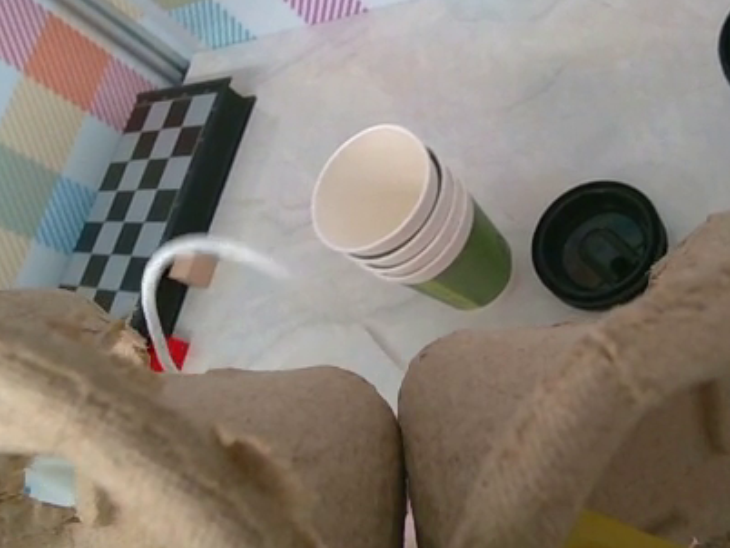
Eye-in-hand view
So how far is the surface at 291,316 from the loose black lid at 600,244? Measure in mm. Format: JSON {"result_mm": 297}
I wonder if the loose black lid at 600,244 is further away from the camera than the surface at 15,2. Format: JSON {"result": false}
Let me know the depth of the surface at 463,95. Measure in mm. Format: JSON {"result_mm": 640}
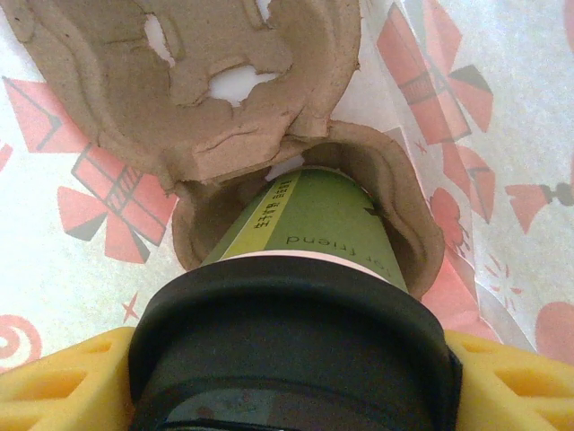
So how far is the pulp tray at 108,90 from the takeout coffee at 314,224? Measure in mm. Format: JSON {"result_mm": 112}
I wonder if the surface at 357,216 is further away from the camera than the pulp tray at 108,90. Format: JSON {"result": false}
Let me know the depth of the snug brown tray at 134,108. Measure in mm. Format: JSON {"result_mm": 161}
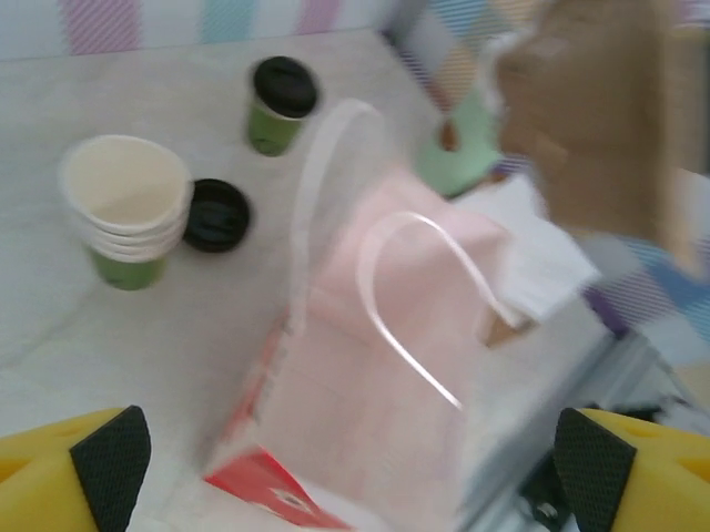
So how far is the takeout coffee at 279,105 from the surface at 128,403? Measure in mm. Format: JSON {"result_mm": 352}
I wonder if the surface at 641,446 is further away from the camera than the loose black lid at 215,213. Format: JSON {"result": false}
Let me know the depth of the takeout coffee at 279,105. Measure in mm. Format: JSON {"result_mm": 501}
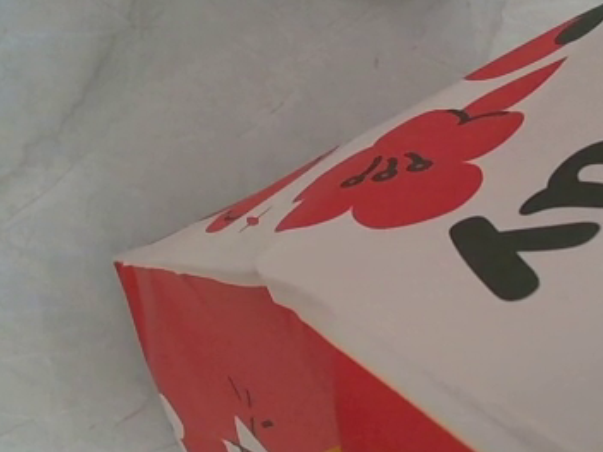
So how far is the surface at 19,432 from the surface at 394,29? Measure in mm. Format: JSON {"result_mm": 250}
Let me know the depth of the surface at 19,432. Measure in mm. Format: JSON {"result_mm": 289}
